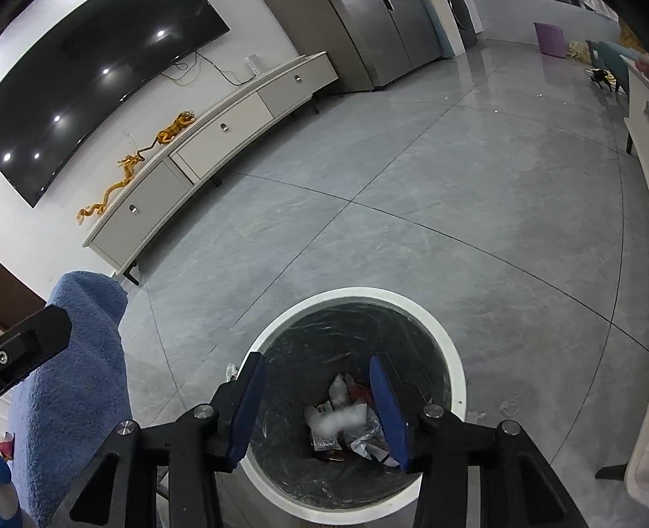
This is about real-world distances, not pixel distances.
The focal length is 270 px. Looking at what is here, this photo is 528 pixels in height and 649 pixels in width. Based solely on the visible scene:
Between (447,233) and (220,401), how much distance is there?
2.158 feet

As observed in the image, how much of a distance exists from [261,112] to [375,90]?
2.497 feet

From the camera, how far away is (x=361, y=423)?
0.32 m

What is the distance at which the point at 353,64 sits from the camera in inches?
54.91

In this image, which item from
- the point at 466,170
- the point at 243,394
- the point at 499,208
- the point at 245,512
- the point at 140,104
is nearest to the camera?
the point at 243,394

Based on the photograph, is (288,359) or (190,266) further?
(190,266)

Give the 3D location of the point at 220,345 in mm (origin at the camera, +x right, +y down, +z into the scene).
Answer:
(-296, 228, 713)

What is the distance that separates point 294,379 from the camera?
353mm

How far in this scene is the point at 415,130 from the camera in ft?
3.28

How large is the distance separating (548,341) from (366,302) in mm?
400

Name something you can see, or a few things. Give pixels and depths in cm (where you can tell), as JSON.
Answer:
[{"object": "blurred white wad", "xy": [338, 421], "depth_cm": 34.3}, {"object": "large dark television", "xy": [93, 75]}]

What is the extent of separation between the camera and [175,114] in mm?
1275

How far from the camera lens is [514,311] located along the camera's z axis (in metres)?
0.44

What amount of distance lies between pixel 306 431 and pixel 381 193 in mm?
698

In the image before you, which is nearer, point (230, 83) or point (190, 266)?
point (190, 266)

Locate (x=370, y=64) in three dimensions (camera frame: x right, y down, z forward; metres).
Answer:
(0.287, -1.239, 1.334)

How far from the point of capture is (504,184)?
643 millimetres

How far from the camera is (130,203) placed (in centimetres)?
109.8
